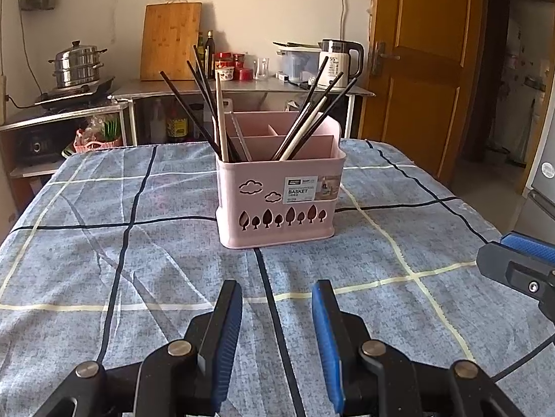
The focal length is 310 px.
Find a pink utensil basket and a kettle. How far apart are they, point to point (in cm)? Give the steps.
Pink utensil basket: pixel (270, 202), depth ≈ 35.7 cm
Kettle: pixel (334, 49), depth ≈ 126.0 cm
Gap in the image plane ≈ 75.7 cm
Depth gap = 126.0 − 35.7 = 90.3 cm
Distance = √(gap in the image plane² + depth gap²) = √(75.7² + 90.3²) = 117.8 cm
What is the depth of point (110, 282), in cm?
29.7
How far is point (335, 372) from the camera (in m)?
0.075
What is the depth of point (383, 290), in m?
0.315
